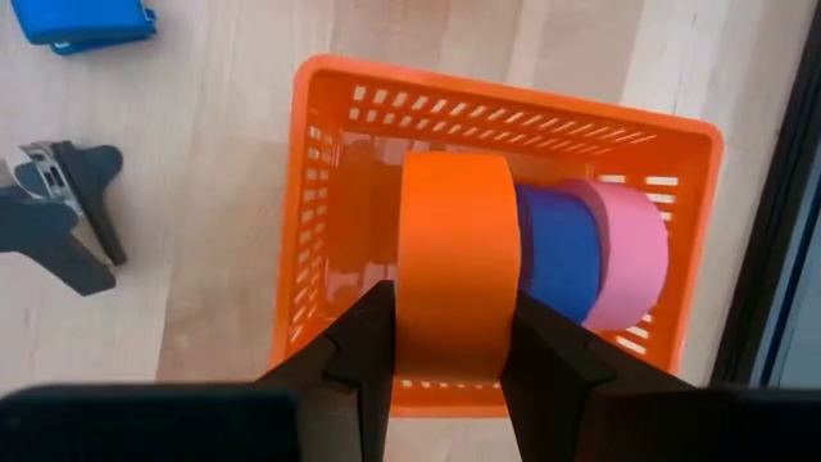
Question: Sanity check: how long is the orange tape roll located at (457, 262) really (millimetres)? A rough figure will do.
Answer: 53 mm

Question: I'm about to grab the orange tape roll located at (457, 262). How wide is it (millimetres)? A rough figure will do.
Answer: 24 mm

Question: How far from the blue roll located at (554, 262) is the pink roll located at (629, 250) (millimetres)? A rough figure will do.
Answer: 28 mm

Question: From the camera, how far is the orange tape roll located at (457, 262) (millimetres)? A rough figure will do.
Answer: 83 mm

